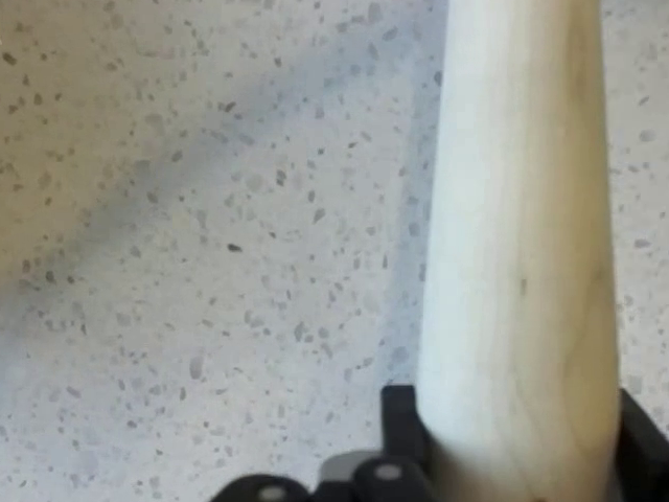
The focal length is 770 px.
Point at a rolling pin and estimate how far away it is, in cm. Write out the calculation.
Position in the image: (520, 240)
Edges: (423, 295), (615, 295)
Size in pixels = 615 - 423 = 192 px
Actual size ≈ 4.0 cm
Depth = focal length · actual size / size in pixels = 770 · 4.0 / 192 = 16.0 cm
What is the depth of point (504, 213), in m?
0.16
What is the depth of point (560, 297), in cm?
15.3
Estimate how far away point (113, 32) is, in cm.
21.4
